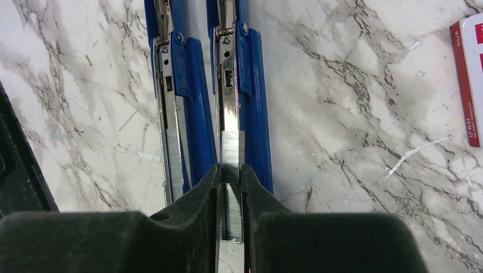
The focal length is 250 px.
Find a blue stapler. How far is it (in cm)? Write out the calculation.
Location: (176, 56)
Edge pixels: (157, 102), (207, 96)
Size in the image = √((207 − 157)² + (102 − 96)²) = 50 px
True size ≈ 3.7 cm
Depth = focal length × true size ÷ size in the image = 250 × 3.7 ÷ 50 = 18.5 cm
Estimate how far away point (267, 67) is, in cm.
17.6
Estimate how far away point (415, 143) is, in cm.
14.6
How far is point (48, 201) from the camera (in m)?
0.270
